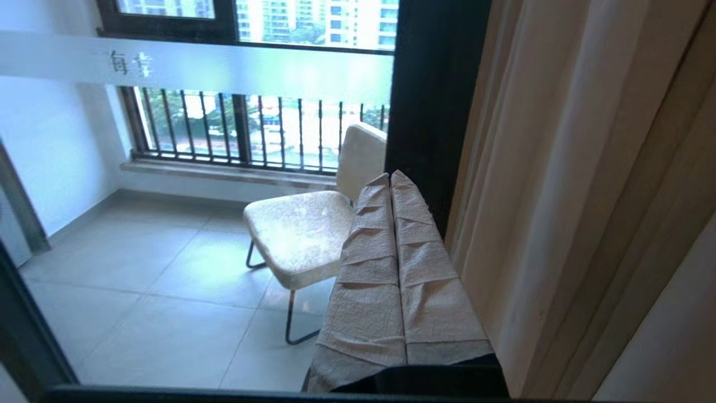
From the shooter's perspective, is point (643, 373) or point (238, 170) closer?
point (643, 373)

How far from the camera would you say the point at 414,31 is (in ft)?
1.618

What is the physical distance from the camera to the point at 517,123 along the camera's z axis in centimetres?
38.6

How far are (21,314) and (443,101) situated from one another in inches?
42.53

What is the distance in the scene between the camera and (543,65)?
0.351 metres

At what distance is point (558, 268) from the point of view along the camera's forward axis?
33.7 centimetres

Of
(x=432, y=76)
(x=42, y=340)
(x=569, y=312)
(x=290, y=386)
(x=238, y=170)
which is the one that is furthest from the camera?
(x=238, y=170)

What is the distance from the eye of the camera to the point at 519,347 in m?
0.417

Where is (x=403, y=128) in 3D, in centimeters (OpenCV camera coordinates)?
(6.6, -12.7, 56.4)

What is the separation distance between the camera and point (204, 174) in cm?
218.3

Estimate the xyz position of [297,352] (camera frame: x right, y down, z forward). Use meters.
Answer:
(-0.253, 0.574, 1.451)

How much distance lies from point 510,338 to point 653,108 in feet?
0.923

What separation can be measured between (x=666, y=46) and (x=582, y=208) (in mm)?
130

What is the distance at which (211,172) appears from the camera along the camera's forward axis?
2.180 metres

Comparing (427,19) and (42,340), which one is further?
(42,340)

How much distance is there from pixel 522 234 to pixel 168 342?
1.545 metres

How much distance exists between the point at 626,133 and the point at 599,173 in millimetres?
36

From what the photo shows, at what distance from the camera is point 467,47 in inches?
18.60

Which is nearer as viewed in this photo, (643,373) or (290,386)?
(643,373)

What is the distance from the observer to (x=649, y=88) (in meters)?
0.261

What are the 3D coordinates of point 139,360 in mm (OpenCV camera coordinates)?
(-876, 592, 1423)

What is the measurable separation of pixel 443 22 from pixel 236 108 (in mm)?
1829

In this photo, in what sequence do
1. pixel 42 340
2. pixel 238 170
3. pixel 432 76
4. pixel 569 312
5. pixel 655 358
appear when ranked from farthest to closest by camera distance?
1. pixel 238 170
2. pixel 42 340
3. pixel 432 76
4. pixel 569 312
5. pixel 655 358
